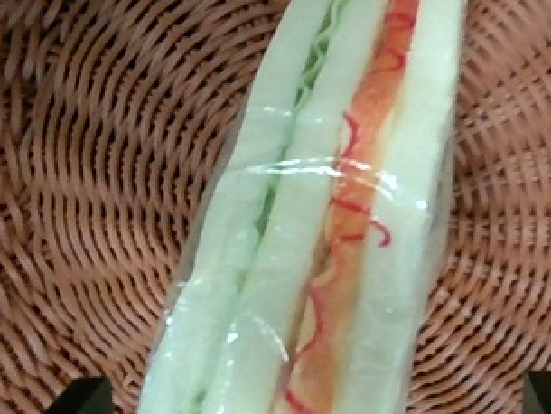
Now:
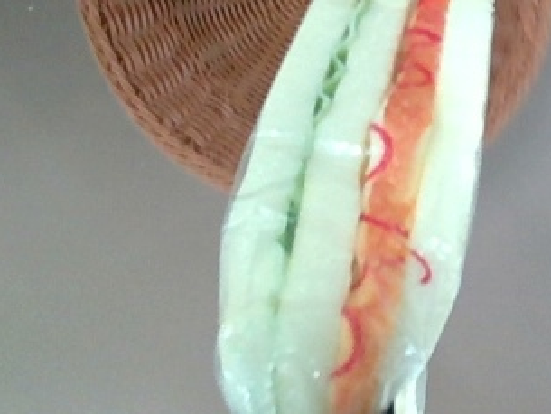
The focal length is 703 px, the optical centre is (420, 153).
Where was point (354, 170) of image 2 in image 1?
moved
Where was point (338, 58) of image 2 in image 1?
moved
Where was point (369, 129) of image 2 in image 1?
moved
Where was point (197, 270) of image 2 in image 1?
out of view
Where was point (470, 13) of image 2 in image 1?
moved
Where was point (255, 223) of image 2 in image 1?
moved
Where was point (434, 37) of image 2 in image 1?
moved
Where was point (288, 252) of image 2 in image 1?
moved
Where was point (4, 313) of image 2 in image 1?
out of view
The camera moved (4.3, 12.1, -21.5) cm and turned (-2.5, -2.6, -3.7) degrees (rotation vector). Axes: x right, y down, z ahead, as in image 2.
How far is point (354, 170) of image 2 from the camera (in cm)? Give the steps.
Same point in image 1: it moved, so can't triangulate
Depth ≈ 14.5 cm
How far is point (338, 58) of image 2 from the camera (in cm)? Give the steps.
Same point in image 1: it moved, so can't triangulate
Depth ≈ 17.0 cm
